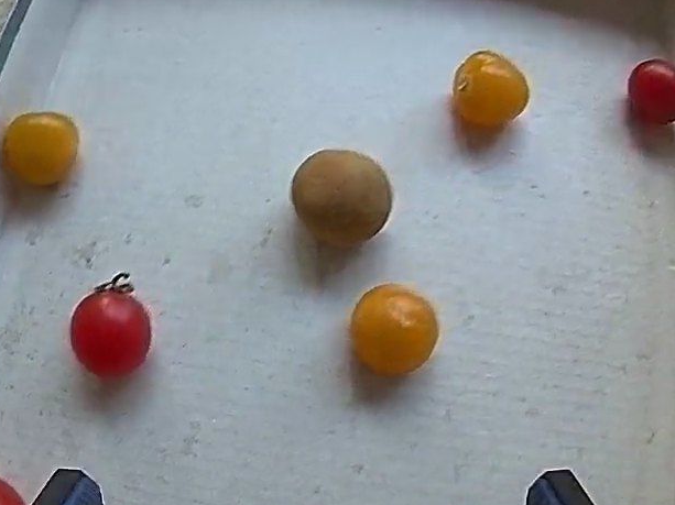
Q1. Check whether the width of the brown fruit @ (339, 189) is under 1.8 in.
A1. Yes.

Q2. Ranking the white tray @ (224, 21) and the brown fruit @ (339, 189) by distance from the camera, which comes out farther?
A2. white tray

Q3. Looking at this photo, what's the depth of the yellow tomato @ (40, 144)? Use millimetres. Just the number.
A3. 175

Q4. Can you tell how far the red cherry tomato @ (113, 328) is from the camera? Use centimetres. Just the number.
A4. 15.8

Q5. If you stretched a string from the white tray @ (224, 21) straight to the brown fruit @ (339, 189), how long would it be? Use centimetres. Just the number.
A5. 8.1

